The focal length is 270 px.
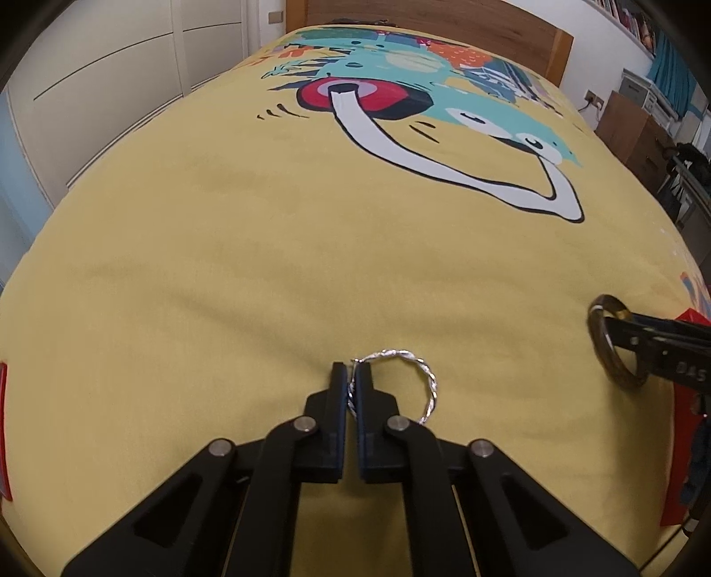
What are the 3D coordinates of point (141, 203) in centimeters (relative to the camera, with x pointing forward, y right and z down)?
(17.5, -18.5, -8.4)

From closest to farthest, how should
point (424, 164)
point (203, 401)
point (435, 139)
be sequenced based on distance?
point (203, 401)
point (424, 164)
point (435, 139)

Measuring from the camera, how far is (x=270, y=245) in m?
0.14

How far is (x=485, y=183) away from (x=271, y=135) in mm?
197

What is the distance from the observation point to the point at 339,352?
11.6 cm

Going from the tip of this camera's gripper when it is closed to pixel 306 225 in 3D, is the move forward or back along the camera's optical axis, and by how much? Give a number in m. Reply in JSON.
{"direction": "forward", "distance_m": 0.023}

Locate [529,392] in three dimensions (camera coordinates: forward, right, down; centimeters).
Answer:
(10.7, 8.6, 4.5)

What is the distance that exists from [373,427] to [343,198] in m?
0.14

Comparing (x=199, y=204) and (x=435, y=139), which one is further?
(x=435, y=139)

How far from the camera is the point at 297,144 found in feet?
0.68

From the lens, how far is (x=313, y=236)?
0.15 m

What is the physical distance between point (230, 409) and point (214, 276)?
0.234 feet

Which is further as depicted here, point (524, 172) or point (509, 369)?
point (524, 172)

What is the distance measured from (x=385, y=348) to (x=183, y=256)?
5.03 inches

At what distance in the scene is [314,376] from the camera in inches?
4.34

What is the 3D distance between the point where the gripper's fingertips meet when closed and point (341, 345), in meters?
0.02

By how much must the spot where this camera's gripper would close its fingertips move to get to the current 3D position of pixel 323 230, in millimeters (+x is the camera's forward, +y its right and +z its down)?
(21, -16, -74)

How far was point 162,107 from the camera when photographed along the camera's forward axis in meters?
0.63

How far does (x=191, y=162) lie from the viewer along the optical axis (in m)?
0.20

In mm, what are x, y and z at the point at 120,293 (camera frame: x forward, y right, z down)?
(128, -148, -4)

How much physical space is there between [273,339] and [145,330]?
76mm

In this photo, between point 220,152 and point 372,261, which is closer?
point 372,261

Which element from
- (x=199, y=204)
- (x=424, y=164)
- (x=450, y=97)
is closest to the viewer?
(x=199, y=204)

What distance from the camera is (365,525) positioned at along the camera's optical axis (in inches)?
3.10

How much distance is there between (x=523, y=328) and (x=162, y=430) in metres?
0.18

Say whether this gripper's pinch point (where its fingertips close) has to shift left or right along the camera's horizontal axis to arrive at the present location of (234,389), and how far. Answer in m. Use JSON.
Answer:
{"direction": "left", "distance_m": 0.050}

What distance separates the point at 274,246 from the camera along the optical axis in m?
0.14
